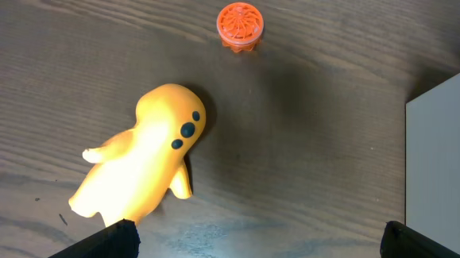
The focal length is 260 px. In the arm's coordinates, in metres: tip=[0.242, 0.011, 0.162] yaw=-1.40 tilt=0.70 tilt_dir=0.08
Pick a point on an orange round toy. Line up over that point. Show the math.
Orange round toy: pixel (239, 18)
Where the gripper would land: (242, 215)
Gap right in the image ≈ -0.008 m
Gap up in the image ≈ 0.210 m
Image right, in the arm's axes = (cos(yaw), sin(yaw)) = (cos(-1.40), sin(-1.40)) = (0.170, -0.985)
Image up, in the arm's axes = (-sin(yaw), cos(yaw)) = (0.985, 0.170)
Move = gap right × image right + gap up × image up = -0.008 × (0.170, -0.985) + 0.210 × (0.985, 0.170) = (0.205, 0.044) m
Target = tip + move = (0.242, 0.011) + (0.205, 0.044) = (0.447, 0.055) m
Length of the move = √(0.205² + 0.044²) = 0.210 m
Lined up before the move (within 0.02 m)? 0.210 ≥ 0.02, so no
